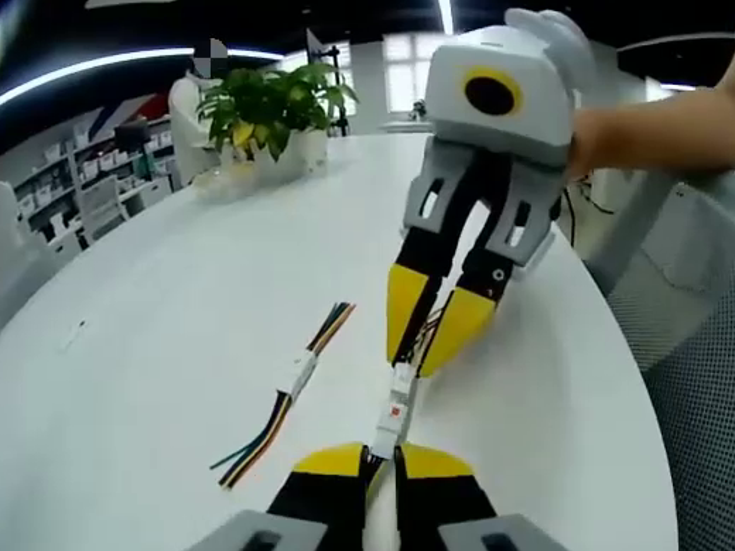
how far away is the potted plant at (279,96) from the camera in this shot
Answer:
around 559 mm
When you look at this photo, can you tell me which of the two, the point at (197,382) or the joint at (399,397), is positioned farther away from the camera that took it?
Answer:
the point at (197,382)
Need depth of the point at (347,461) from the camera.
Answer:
around 87 mm
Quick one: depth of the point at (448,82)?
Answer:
around 116 mm
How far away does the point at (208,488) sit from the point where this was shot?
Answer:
around 112 mm
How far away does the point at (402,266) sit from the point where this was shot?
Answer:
around 149 mm
